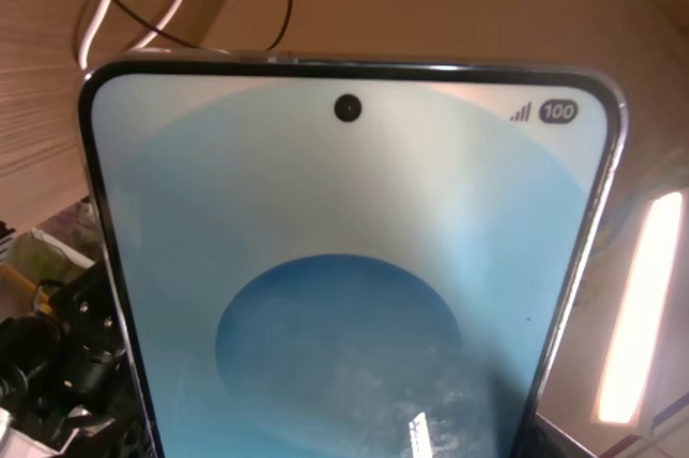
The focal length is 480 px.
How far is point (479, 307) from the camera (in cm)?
7.2
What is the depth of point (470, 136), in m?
0.06
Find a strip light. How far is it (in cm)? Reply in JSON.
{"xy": [653, 260], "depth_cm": 192.8}
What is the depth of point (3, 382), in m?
0.45
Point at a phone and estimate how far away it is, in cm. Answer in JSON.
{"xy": [349, 203], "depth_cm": 6.5}
